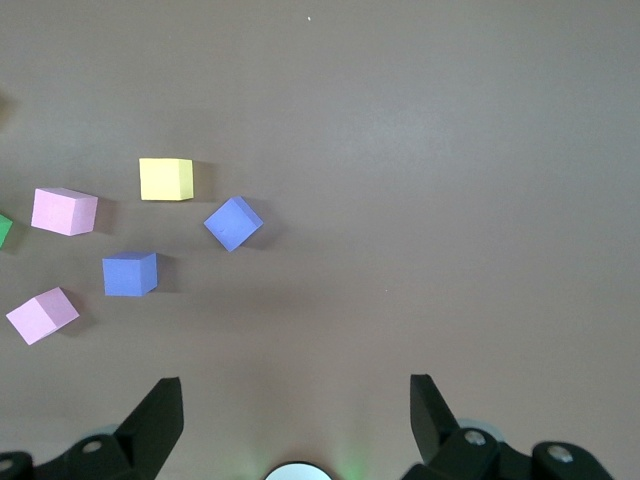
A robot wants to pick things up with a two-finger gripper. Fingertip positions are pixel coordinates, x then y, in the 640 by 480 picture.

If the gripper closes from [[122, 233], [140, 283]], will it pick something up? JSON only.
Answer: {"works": false, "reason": "finger_hits_object"}

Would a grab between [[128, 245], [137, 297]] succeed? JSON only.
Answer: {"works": true}

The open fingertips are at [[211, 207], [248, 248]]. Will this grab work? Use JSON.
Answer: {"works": true}

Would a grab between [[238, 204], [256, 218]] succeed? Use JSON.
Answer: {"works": false, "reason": "too_narrow"}

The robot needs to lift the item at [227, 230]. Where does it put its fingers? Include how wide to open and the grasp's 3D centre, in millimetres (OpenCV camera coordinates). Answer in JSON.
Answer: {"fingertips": [[215, 202], [252, 245]], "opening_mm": 90, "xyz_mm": [-140, -27, 618]}

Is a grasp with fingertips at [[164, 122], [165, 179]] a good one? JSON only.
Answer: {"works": false, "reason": "finger_hits_object"}

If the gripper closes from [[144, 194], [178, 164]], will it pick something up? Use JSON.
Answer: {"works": false, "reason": "finger_hits_object"}

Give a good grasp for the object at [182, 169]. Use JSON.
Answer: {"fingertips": [[164, 154], [172, 203]]}

